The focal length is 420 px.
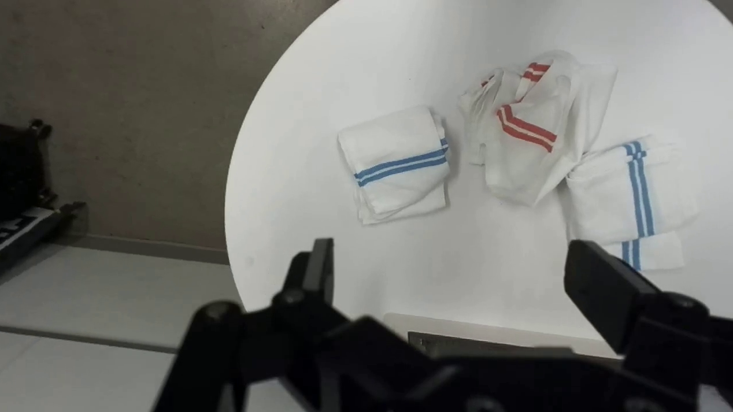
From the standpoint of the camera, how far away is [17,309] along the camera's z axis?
3.975ft

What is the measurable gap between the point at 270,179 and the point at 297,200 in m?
0.056

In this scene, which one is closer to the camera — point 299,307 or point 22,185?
point 299,307

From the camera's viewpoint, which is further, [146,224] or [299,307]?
[146,224]

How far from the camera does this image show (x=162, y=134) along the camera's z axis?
1460mm

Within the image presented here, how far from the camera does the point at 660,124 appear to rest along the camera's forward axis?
642 mm

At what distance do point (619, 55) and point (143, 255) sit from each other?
155.3cm

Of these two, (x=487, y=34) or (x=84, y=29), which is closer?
(x=487, y=34)

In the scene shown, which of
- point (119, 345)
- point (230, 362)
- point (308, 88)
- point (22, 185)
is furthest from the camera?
point (22, 185)

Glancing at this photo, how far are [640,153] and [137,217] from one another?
5.196ft

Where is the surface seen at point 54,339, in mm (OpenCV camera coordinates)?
(-813, 349, 1109)

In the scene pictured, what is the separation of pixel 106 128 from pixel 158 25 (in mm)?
410

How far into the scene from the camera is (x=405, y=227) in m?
0.726

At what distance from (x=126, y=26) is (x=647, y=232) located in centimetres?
151.0

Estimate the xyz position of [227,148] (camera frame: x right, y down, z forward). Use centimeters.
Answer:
(-47.6, -19.6, 145.4)

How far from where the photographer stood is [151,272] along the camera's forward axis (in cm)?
144.8

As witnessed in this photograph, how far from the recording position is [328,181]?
2.317 feet

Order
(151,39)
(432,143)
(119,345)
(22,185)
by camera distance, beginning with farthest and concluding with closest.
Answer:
(22,185)
(151,39)
(119,345)
(432,143)

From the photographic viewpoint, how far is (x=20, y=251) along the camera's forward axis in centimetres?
139.5

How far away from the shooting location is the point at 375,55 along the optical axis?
0.634m

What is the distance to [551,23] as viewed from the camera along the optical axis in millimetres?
605

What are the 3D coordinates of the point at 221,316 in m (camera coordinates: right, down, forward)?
(-0.036, 0.027, 0.105)

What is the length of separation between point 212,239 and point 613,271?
1.596m
